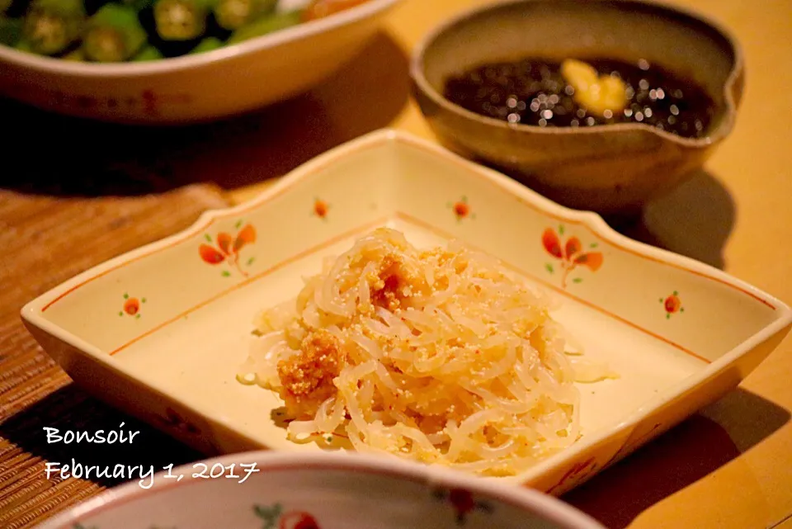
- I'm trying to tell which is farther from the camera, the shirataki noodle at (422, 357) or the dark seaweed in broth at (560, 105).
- The dark seaweed in broth.
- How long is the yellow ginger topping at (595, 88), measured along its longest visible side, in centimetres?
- Around 2.5 cm.
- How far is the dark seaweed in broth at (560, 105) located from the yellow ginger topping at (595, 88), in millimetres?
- Around 13 mm.
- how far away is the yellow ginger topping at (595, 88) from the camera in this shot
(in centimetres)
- Around 40.2 cm.
